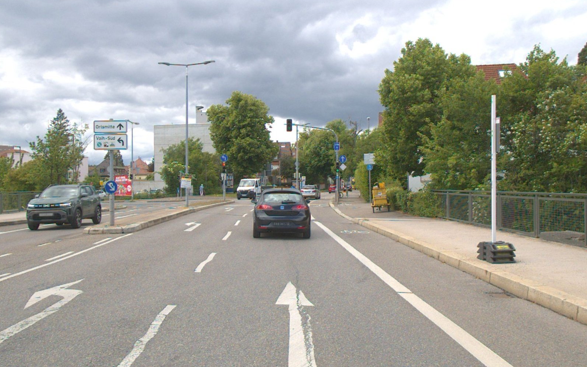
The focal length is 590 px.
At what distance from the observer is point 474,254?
12.3 metres

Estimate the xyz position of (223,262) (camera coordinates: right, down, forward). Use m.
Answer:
(-1.43, 1.55, 12.22)

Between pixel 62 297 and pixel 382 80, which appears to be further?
pixel 382 80

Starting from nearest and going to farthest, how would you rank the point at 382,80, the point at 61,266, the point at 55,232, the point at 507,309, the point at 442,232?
the point at 507,309, the point at 61,266, the point at 442,232, the point at 55,232, the point at 382,80

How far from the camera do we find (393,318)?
7166 millimetres

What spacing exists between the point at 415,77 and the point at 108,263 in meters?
19.1

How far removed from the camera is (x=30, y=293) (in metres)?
8.46

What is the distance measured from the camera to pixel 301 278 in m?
10.5

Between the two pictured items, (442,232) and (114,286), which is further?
(442,232)

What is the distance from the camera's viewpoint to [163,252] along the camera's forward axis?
13.9 meters

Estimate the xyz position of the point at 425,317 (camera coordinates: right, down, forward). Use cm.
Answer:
(159, 154, 722)

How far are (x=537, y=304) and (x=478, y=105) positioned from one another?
15.6 meters

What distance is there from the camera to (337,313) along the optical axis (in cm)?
740

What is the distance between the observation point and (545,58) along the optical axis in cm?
2057

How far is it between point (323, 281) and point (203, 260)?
340cm

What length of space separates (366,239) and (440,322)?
10934 millimetres

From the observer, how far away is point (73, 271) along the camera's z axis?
10.9 metres

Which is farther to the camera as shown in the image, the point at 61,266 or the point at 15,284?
the point at 61,266

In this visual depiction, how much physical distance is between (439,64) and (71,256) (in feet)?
65.5

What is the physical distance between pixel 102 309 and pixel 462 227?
14310 mm

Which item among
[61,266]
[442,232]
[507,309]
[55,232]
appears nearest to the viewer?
[507,309]

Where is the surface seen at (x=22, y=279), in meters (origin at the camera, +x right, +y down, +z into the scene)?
(-4.53, 1.53, 9.86)

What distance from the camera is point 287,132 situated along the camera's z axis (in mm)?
49065
